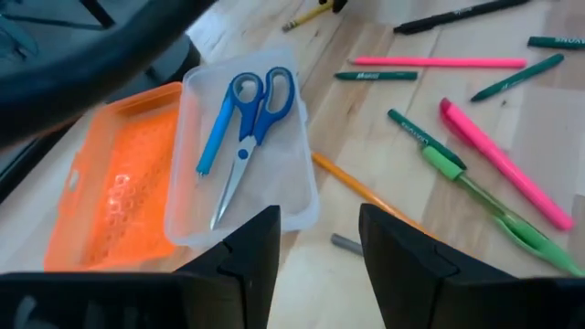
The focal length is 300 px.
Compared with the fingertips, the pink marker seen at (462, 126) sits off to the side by 133 mm right.
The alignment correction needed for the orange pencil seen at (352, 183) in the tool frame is 40 mm right and 46 mm down.
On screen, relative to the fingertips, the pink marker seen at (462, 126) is higher.
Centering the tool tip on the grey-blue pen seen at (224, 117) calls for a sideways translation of 87 mm left.
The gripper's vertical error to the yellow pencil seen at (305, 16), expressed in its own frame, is 113 mm up.
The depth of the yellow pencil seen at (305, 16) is 410 mm.
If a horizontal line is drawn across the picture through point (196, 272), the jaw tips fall above it.
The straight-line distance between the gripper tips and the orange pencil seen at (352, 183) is 155 mm.
